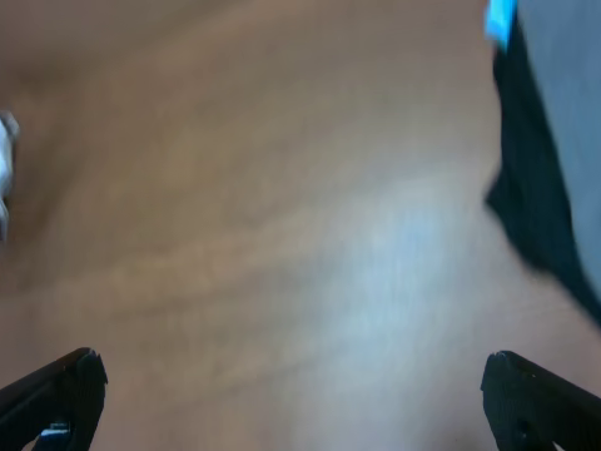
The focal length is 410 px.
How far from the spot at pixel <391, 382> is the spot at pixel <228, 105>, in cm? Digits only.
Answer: 42.8
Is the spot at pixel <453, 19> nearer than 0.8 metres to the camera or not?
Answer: yes
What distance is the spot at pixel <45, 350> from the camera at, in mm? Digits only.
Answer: 594
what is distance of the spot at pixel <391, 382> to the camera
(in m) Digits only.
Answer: 0.443
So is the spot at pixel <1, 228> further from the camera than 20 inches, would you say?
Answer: yes
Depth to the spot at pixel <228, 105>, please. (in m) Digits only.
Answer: 0.592
